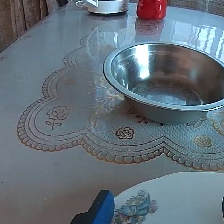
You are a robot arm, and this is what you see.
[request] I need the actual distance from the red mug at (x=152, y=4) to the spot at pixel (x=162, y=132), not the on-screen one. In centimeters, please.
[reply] 45.2cm
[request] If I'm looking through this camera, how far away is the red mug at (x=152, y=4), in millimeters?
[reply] 550mm
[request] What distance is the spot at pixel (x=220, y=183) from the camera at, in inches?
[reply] 5.9in
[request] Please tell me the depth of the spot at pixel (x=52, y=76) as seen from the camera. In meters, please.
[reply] 0.355m
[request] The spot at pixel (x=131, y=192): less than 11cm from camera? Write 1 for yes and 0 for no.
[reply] 0
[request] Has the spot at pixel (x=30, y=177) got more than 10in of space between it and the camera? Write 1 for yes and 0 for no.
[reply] 0
